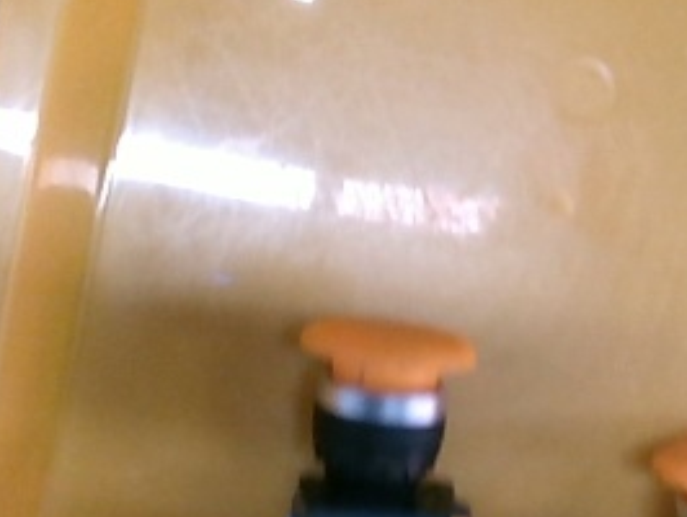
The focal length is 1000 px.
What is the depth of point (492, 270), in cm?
24.3
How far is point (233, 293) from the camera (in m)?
0.23
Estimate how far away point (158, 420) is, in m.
0.23
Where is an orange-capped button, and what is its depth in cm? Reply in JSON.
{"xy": [375, 355], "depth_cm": 21.6}
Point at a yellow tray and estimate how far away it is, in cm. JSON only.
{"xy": [662, 14], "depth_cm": 24.8}
